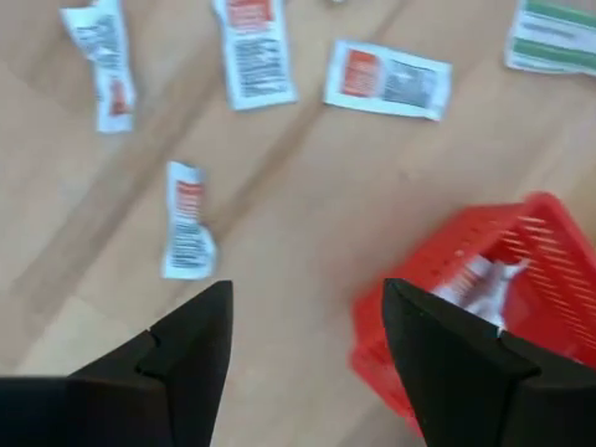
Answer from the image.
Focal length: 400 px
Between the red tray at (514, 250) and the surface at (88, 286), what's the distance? 23.3 cm
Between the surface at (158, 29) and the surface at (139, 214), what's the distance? 9.0 cm
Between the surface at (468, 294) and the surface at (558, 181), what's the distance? 8.1 cm
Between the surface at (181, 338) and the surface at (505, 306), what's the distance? 23.1 cm
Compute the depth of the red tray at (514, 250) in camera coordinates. 23.0 cm
